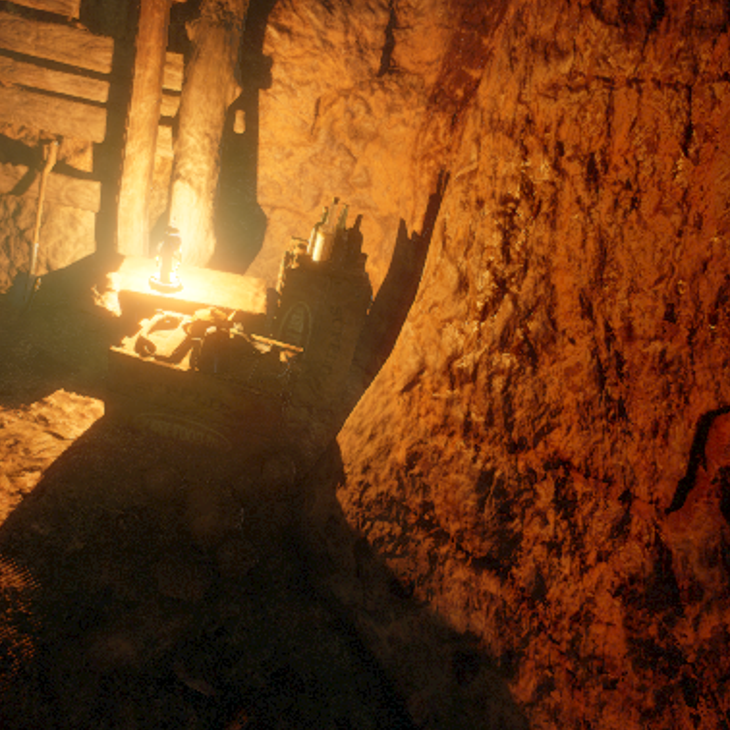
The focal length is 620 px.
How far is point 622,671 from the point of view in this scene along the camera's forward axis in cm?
192

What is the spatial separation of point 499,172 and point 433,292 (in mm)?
655

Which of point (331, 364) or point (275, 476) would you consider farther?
point (331, 364)

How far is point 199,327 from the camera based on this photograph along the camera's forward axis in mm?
3822

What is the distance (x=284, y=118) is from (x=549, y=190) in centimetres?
319

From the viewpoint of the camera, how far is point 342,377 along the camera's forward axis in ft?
14.5

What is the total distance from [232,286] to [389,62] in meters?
2.08

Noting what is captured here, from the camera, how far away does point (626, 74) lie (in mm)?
1858

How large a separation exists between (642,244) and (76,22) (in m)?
4.24

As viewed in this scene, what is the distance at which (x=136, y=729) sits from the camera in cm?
249

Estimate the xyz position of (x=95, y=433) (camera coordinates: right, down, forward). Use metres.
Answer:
(-1.61, 0.40, 3.59)

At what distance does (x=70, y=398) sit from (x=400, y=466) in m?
2.23

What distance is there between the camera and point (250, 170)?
5.17 metres

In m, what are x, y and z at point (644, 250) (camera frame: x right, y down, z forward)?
(0.77, -0.33, 1.77)

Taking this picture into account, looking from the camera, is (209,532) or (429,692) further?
(209,532)

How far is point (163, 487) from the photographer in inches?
130

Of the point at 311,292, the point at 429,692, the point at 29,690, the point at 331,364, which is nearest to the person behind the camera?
the point at 29,690

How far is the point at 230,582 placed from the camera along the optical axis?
3.06m

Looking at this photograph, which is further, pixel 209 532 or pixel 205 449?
pixel 205 449

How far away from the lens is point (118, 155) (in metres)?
4.51

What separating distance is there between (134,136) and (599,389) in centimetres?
362

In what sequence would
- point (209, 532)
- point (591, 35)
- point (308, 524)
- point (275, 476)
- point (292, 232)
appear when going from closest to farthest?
point (591, 35) < point (209, 532) < point (308, 524) < point (275, 476) < point (292, 232)

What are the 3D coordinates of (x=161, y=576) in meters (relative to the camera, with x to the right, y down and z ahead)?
(-0.95, 0.97, 2.85)
